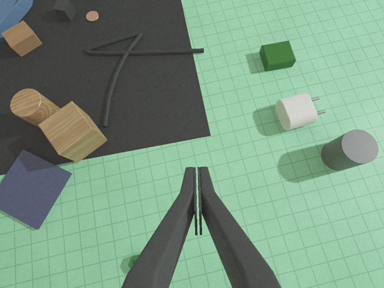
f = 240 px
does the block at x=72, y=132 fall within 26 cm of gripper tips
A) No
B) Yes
B) Yes
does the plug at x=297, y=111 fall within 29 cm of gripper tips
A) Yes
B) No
A) Yes
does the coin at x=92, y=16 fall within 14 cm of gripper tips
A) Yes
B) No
B) No
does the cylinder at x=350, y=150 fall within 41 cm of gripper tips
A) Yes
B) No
A) Yes
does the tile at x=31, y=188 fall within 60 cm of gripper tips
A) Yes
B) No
A) Yes
